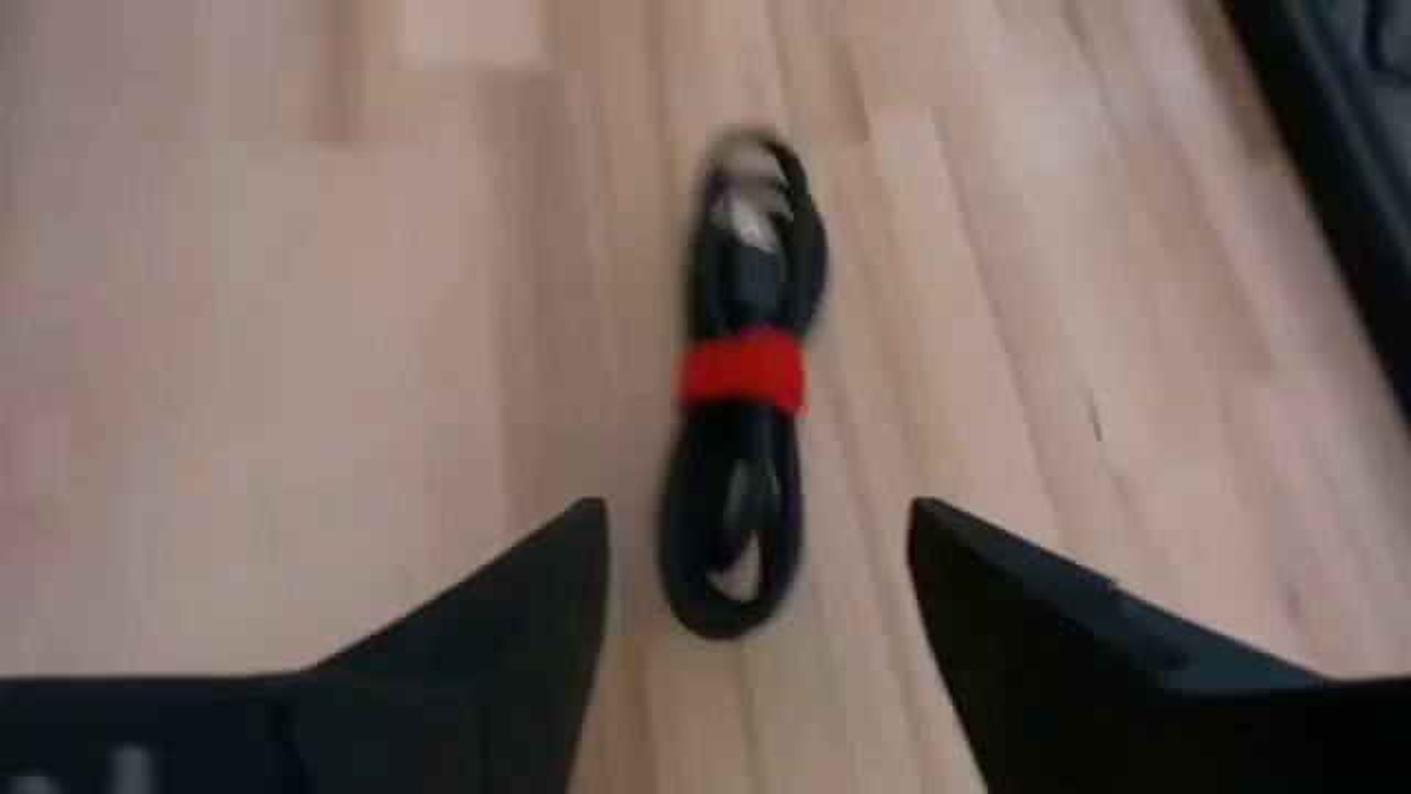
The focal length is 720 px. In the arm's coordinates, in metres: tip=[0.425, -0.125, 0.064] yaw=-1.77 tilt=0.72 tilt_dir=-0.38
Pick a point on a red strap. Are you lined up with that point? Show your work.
Red strap: at (741, 367)
Where the gripper would land if lowered straight down: (706, 567)
Offset right in the picture: about 0.006 m
Offset up in the picture: about 0.045 m
Picture right, in the arm's axes = (cos(yaw), sin(yaw)) = (cos(-1.77), sin(-1.77)) = (-0.198, -0.980)
Picture up, in the arm's axes = (-sin(yaw), cos(yaw)) = (0.980, -0.198)
Move = offset right * picture right + offset up * picture up = 0.006 * (-0.198, -0.980) + 0.045 * (0.980, -0.198) = (0.043, -0.015) m
Goal = tip + move = (0.425, -0.125) + (0.043, -0.015) = (0.468, -0.140) m
Distance to move = sqrt(0.043^2 + (-0.015)^2) = 0.046 m
Lined up (within 0.02 m)? 0.046 >= 0.02, so no
